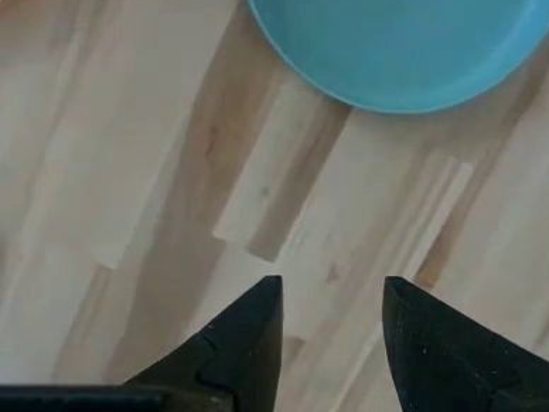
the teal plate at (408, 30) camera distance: 26.9 centimetres
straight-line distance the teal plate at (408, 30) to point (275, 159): 11.0 centimetres
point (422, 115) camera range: 28.1 centimetres
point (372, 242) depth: 29.6 centimetres
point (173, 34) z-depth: 27.1 centimetres
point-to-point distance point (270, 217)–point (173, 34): 12.2 centimetres
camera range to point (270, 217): 29.1 centimetres
